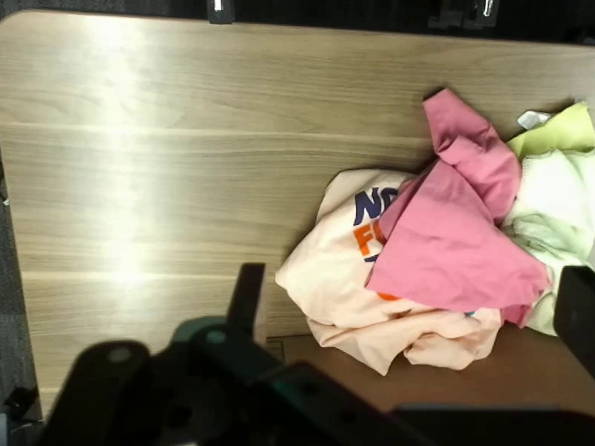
Find a green towel. Give the pixel, then the depth in mm.
=> <556, 194>, 576 mm
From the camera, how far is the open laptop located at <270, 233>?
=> I don't see an open laptop.
Could you work out the distance between the point at <214, 294> and the point at <406, 109>?
=> about 307 mm
